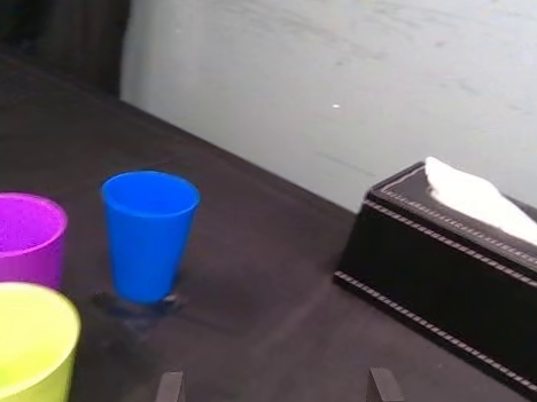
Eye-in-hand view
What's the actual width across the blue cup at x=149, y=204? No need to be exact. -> 5 centimetres.
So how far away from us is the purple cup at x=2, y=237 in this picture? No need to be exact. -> 28 centimetres.
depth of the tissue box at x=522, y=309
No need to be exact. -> 31 centimetres.
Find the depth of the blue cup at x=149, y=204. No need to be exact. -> 35 centimetres.
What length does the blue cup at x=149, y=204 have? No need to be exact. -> 10 centimetres.
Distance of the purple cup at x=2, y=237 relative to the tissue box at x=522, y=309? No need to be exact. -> 35 centimetres.
